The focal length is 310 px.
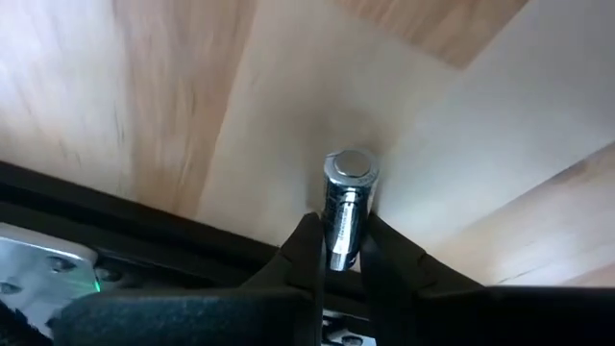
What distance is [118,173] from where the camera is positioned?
99mm

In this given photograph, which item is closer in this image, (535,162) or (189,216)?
(535,162)

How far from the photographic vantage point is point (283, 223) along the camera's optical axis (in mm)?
110

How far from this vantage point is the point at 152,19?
5.7cm

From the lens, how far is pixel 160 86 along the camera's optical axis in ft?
0.23

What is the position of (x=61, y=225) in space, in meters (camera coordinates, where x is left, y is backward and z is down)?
(0.085, -0.105, 0.017)

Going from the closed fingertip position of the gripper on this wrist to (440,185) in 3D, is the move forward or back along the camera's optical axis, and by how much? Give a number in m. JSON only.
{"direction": "back", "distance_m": 0.023}

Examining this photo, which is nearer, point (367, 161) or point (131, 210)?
point (367, 161)

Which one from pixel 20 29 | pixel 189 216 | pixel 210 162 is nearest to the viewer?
pixel 20 29

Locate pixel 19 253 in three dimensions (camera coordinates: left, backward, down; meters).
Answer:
(0.096, -0.102, 0.025)

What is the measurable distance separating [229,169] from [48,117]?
0.161 feet

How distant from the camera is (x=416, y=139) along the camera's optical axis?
75mm

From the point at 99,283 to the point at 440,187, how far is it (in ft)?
0.39

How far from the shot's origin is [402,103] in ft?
0.22

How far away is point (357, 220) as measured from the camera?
0.09 m

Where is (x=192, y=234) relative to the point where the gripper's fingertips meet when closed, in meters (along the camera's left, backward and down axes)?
(0.053, -0.003, 0.002)

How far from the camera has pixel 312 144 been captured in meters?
0.08

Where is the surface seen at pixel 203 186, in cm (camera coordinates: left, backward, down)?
(3.4, -9.9, 0.3)

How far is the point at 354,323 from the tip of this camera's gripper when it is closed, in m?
0.05

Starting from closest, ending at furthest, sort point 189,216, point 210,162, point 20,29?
point 20,29
point 210,162
point 189,216

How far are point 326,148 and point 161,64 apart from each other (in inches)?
1.65

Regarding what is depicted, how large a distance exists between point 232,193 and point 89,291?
69 millimetres

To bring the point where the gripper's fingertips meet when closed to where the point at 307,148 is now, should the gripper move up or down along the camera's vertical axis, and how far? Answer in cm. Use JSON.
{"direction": "up", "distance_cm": 2.6}

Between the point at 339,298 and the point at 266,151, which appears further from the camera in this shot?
the point at 339,298

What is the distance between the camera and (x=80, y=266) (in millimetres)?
105

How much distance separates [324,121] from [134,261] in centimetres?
8.6

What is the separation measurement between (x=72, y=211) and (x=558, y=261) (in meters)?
0.16
